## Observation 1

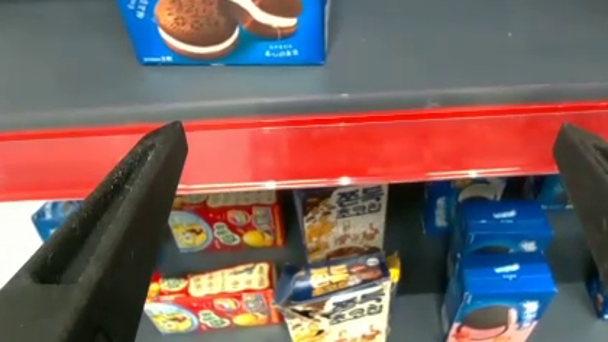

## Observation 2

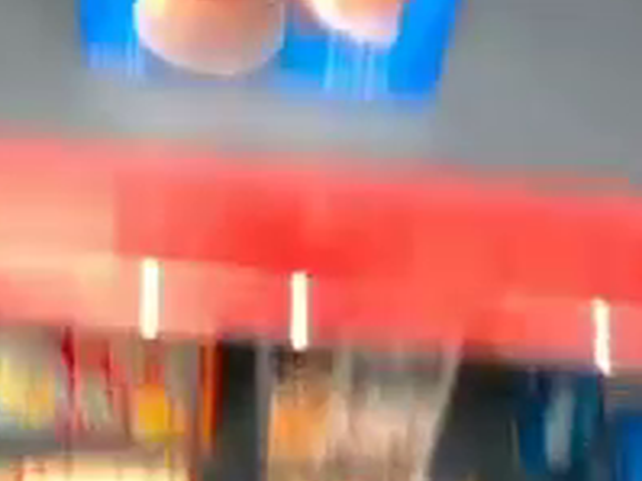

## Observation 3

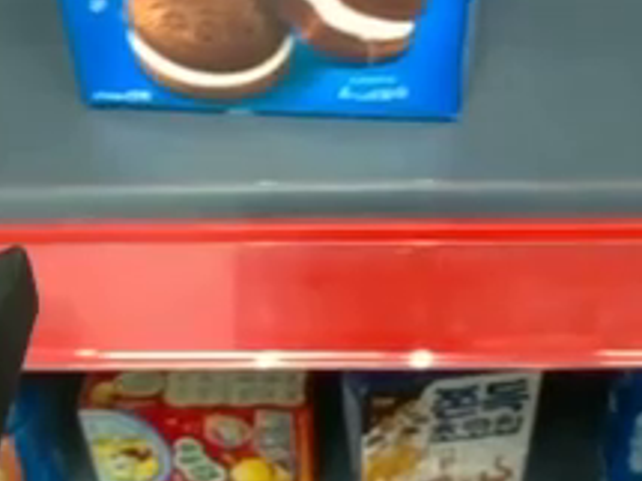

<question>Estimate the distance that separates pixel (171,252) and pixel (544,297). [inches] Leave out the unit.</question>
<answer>3.9</answer>
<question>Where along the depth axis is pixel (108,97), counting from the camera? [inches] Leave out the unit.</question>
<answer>11.2</answer>
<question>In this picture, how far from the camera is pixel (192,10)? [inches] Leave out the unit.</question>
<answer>10.5</answer>
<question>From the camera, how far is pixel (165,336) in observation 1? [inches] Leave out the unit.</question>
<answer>23.1</answer>
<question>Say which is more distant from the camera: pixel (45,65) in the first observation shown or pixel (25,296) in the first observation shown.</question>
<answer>pixel (45,65) in the first observation shown</answer>
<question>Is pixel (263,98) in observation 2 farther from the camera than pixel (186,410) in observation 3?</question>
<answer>no</answer>
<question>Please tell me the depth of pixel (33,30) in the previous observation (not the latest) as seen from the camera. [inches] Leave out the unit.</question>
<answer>12.7</answer>
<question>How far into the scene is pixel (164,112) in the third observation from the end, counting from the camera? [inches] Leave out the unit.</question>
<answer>9.9</answer>
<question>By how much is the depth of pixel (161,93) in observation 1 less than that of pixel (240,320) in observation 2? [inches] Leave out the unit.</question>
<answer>1.8</answer>
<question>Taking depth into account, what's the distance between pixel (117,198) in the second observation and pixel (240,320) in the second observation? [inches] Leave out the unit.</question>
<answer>2.0</answer>
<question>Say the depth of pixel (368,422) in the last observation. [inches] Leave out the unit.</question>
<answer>21.6</answer>
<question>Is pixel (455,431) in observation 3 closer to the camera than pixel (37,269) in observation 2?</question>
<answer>no</answer>
